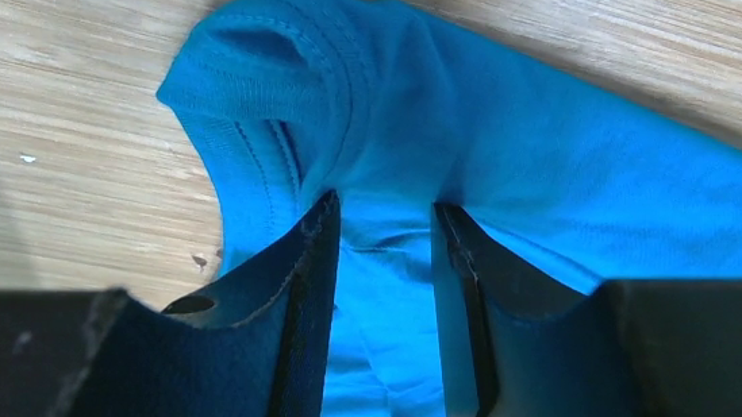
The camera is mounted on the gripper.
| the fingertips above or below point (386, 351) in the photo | above |
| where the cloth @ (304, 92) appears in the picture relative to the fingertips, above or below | above |
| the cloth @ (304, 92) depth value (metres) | 0.116 |
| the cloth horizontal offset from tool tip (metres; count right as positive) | -0.018 |
